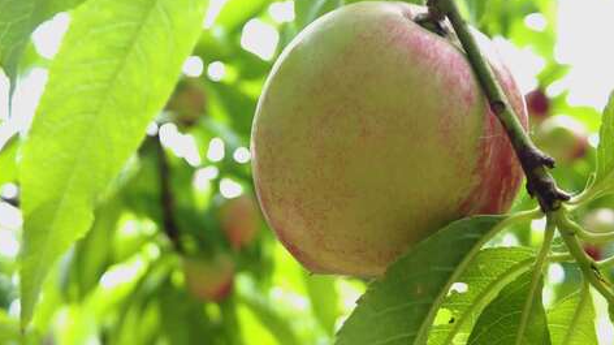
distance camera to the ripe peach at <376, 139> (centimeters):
35.0
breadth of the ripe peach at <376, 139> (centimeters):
7.2
